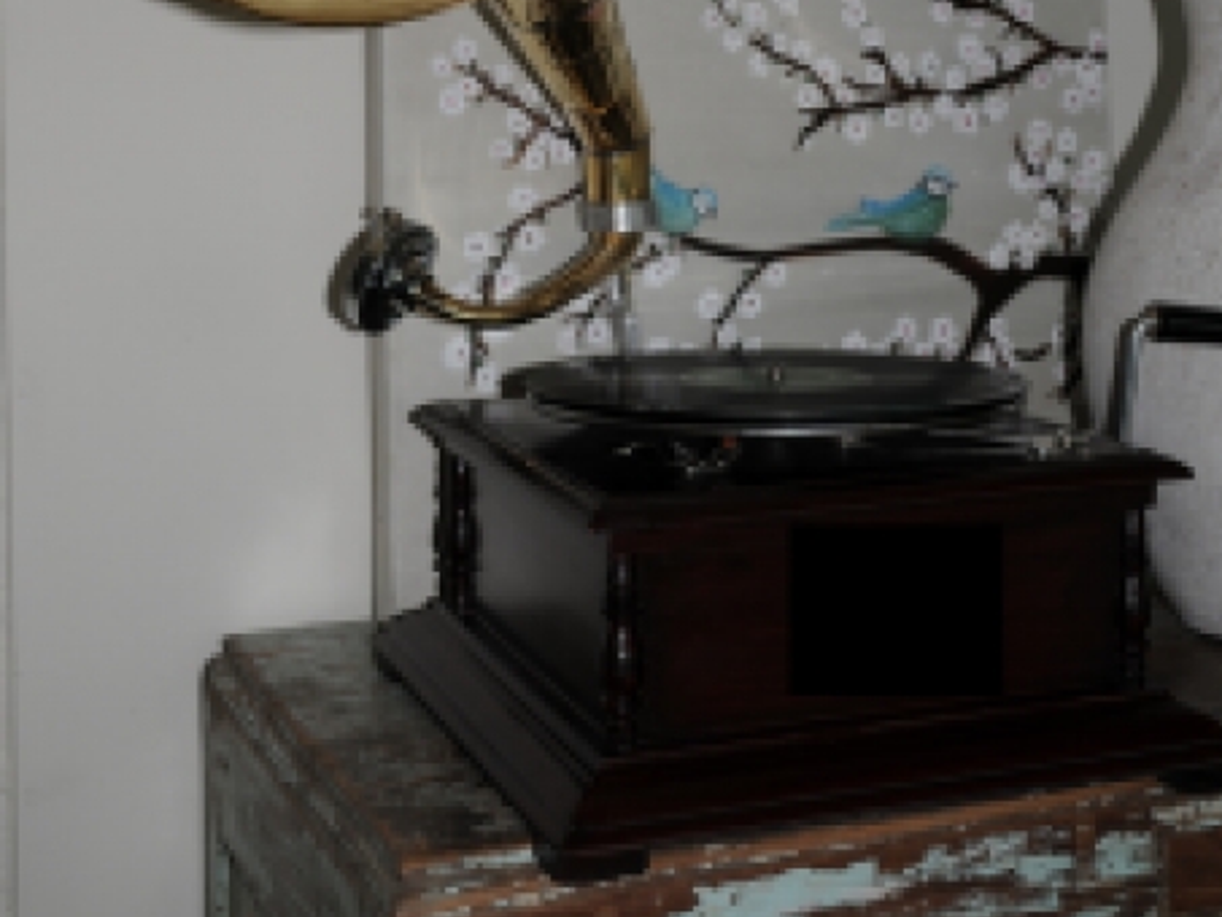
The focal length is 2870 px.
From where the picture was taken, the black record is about 139 centimeters away.
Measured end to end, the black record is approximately 25 centimeters.
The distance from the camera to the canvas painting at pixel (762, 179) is 167 centimeters.
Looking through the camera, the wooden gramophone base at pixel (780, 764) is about 129 centimeters away.
